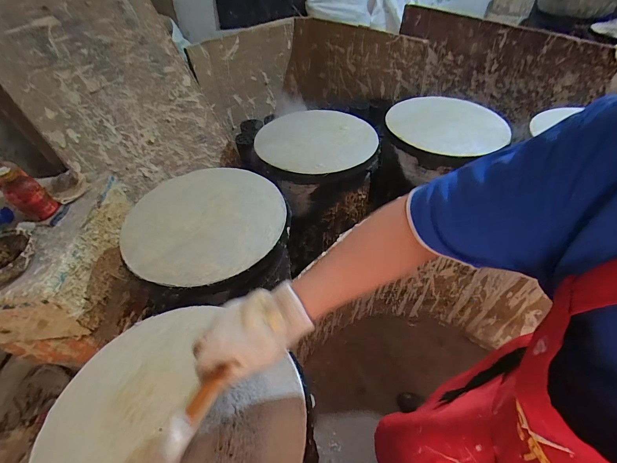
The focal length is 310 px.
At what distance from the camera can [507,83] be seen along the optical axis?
4.752 ft

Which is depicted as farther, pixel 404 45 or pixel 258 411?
pixel 404 45

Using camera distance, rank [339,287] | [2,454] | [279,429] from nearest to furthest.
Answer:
1. [339,287]
2. [279,429]
3. [2,454]

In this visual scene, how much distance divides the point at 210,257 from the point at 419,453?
0.531 meters

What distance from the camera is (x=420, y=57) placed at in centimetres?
141.7

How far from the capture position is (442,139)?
1.017 m

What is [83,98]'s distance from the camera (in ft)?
3.951

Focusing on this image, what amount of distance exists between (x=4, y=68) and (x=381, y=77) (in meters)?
1.496

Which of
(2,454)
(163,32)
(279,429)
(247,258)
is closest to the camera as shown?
(279,429)

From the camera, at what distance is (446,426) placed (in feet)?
1.553

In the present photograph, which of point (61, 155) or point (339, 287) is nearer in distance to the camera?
point (339, 287)

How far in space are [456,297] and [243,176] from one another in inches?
40.02

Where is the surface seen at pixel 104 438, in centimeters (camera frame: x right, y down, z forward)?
(-29.5, 30.0, 45.1)

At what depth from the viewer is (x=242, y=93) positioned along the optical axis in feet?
5.500

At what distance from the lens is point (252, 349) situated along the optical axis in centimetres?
33.3

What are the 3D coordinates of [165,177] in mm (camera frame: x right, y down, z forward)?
(-637, -240, 1385)

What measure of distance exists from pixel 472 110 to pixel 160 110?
1.229 m

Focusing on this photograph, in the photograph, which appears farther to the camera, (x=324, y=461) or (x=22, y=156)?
(x=22, y=156)

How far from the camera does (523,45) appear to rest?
4.395 ft

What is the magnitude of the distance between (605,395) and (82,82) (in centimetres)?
161.4

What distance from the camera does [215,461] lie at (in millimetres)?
426

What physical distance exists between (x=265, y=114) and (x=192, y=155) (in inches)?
23.68

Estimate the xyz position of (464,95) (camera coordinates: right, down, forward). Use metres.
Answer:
(0.792, -0.693, 1.579)
